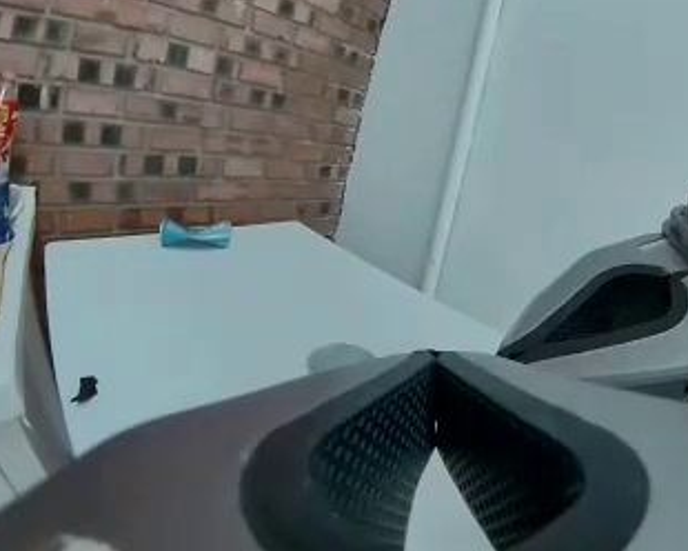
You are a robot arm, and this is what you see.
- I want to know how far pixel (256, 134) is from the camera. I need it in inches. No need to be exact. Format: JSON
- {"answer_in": 33}
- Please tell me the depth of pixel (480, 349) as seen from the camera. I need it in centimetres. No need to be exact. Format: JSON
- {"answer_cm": 54}
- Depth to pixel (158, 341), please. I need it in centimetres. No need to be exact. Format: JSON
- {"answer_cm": 45}
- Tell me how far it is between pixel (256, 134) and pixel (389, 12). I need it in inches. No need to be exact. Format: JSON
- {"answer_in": 23}
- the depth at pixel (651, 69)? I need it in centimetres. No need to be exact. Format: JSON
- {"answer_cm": 40}
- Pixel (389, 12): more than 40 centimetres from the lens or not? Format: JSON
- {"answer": true}
